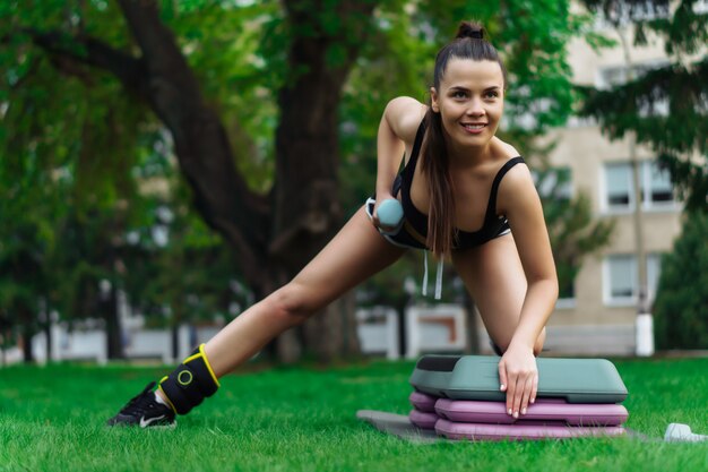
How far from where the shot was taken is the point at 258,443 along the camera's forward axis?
168 inches

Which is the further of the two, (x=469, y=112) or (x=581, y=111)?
(x=581, y=111)

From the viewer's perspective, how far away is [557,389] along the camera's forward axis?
4301 mm

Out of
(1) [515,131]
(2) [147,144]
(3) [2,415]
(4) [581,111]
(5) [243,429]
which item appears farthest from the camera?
(2) [147,144]

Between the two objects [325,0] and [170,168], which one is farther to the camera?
[170,168]

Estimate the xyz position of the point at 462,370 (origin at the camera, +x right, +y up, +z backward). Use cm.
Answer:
(47, -59, -435)

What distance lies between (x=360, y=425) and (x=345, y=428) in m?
0.28

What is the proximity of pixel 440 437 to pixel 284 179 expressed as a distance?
10180 millimetres

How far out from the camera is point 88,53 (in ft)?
47.6

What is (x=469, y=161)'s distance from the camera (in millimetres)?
4500

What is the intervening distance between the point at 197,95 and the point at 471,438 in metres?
11.2

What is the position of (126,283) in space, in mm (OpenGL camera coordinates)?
(-6614, -1379, -28859)

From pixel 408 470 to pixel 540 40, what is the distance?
8762 mm

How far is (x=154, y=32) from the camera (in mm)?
14219

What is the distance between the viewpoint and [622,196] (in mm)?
31000

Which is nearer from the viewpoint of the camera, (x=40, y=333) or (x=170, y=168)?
(x=170, y=168)

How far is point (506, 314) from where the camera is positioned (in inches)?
195

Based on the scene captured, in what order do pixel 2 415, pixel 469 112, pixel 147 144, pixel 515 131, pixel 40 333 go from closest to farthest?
pixel 469 112, pixel 2 415, pixel 515 131, pixel 147 144, pixel 40 333

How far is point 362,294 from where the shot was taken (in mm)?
27109

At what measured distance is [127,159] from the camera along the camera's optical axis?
655 inches

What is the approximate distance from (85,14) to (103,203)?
4998 millimetres

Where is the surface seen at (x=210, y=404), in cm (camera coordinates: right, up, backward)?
(-114, -134, -792)

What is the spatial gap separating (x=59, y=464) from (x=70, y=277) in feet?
81.1
